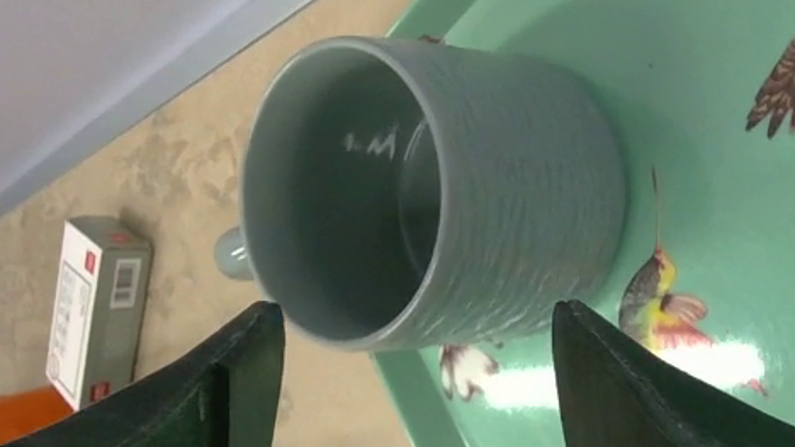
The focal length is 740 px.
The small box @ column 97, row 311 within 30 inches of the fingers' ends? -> yep
